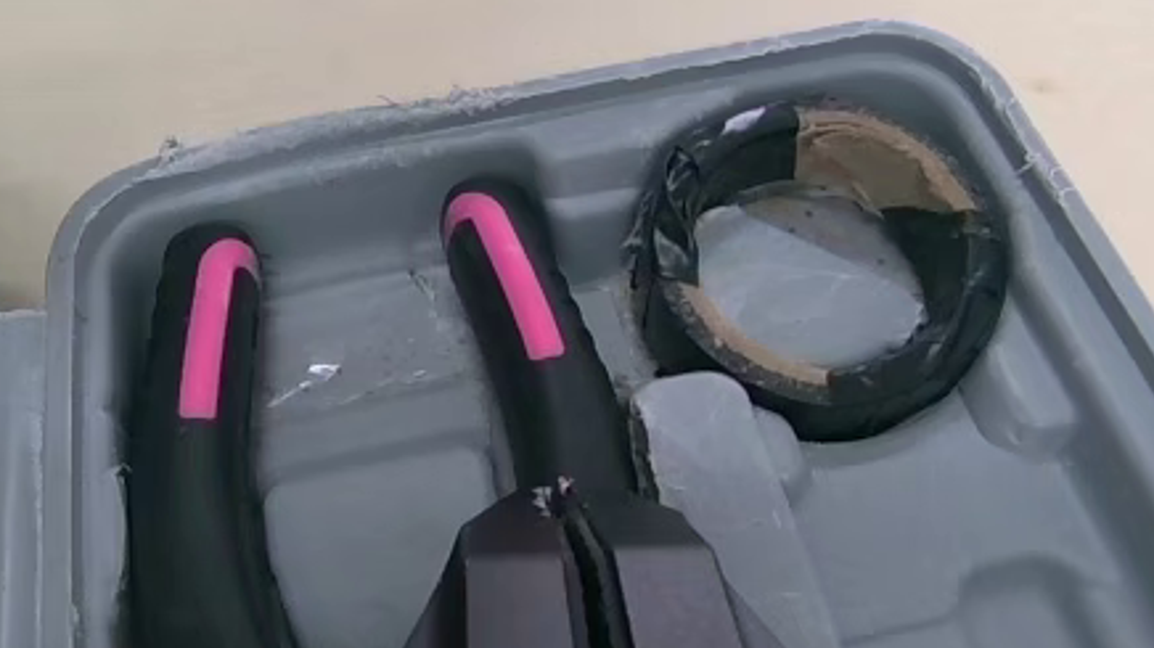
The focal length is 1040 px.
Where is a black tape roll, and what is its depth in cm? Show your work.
Position in the image: (813, 276)
Endpoints: (648, 185), (982, 346)
Size in the image = sqrt((982 - 648)**2 + (346 - 185)**2) = 371 px
Physical size ~ 4.4 cm
Distance = focal length * physical size / size in the image = 1040 * 4.4 / 371 = 12.3 cm
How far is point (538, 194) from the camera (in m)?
0.135
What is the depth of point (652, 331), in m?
0.127
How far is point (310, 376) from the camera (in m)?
0.129
